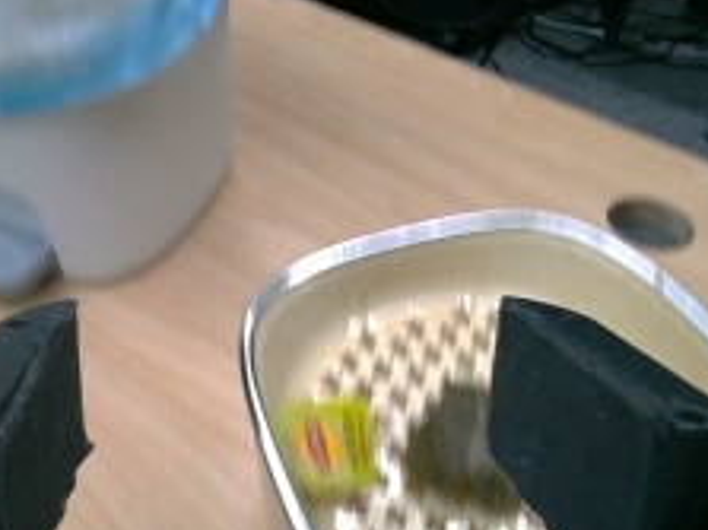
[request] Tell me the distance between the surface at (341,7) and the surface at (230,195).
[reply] It comes to 1599 millimeters.
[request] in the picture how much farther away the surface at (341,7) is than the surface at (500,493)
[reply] About 1710 millimeters.
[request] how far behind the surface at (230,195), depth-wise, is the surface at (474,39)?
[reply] It's 1486 millimeters deeper.
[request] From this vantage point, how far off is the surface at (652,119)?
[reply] 1787 millimeters, roughly.
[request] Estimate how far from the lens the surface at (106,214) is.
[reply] It's roughly 357 millimeters from the lens.
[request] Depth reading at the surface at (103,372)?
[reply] The surface at (103,372) sits about 348 millimeters away.
